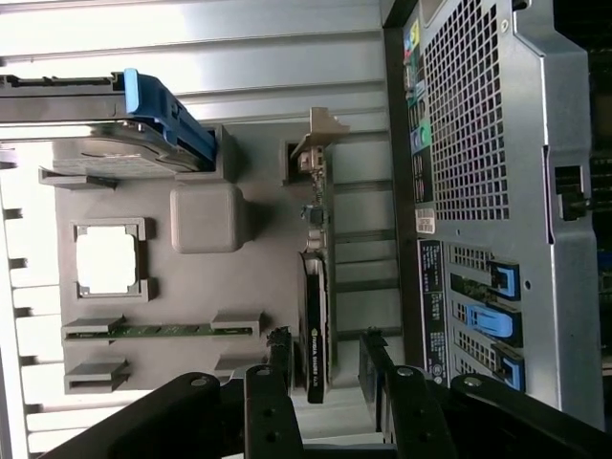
Question: The spot at pixel (485,25) is it farther from camera than the thin card at (315,330)?
Answer: no

Question: Work out how far the blue rail at (163,115) is from the camera's viewpoint. Answer in a sentence.
Answer: The depth is 15.4 cm.

Question: How much more depth does the spot at pixel (252,206) have than the spot at pixel (564,210)? Answer in a sentence.
Answer: The gap is 16.2 cm.

Question: Which one is deeper in the image, the spot at pixel (391,315) or the spot at pixel (548,67)? Answer in a sentence.
Answer: The farther one is the spot at pixel (391,315).

Question: Between the spot at pixel (564,210) and the thin card at (315,330), what's the distance? Answer in a sentence.
Answer: I'd say 14.2 cm.

Question: Find the distance between the spot at pixel (252,206) and the blue rail at (163,115). Tell me briefly.
Answer: Just about 14.6 cm.

Question: Depth of the spot at pixel (231,293) from the viewer? Tell me briefly.
Answer: 29.8 cm, roughly.

